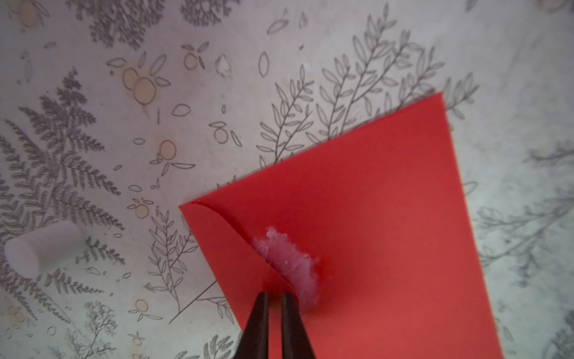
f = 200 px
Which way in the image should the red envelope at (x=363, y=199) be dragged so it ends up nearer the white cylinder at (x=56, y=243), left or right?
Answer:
left
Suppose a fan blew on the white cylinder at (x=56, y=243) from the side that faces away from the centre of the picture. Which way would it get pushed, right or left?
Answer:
right
